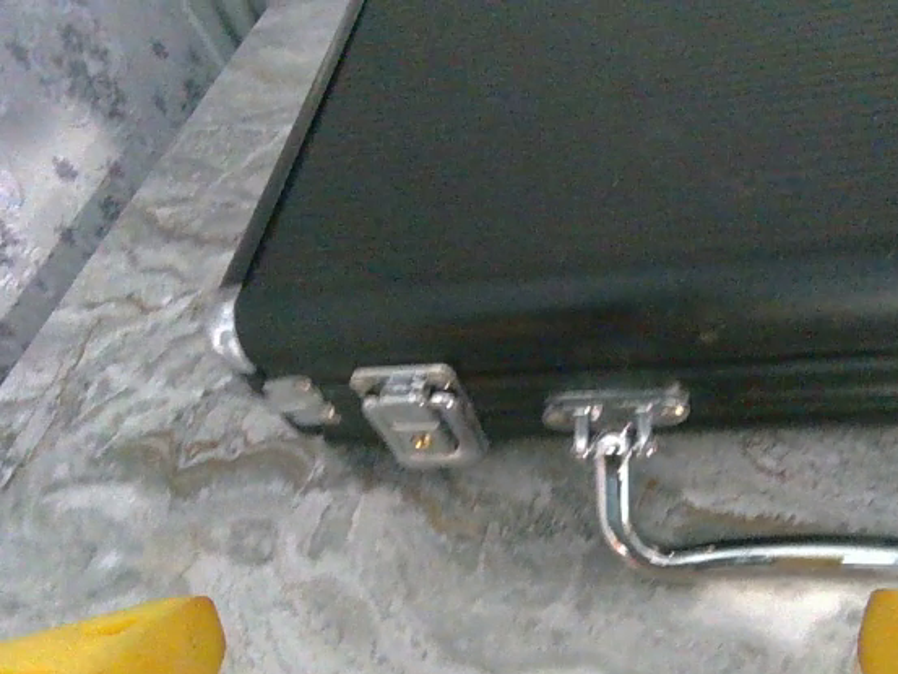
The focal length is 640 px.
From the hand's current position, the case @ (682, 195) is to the right.
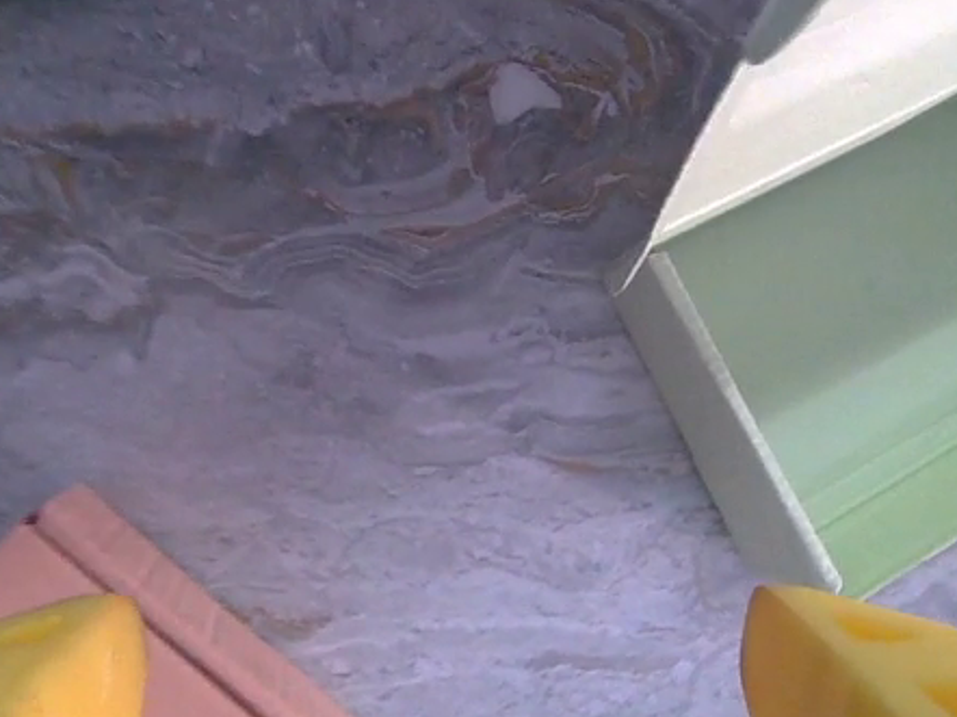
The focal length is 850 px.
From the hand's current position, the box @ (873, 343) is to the right.
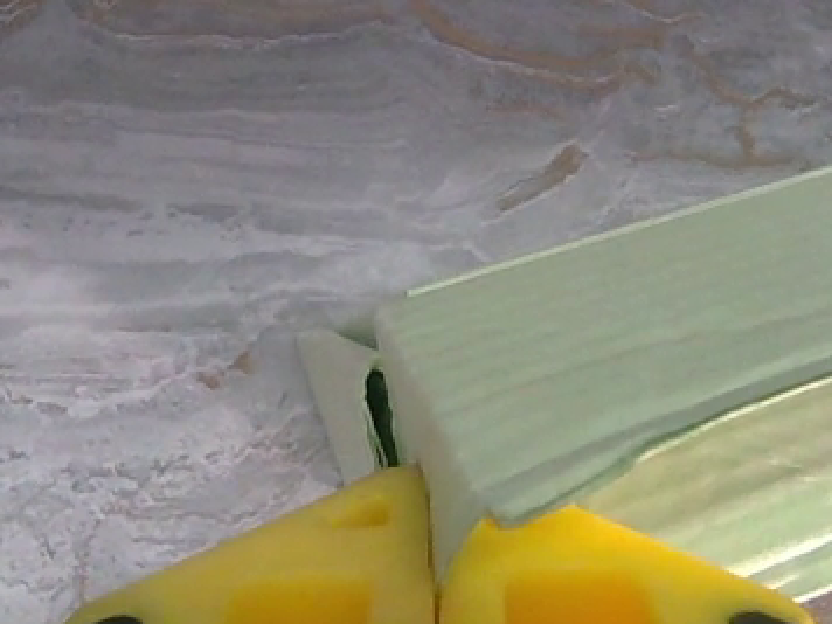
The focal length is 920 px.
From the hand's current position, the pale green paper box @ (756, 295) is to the right.
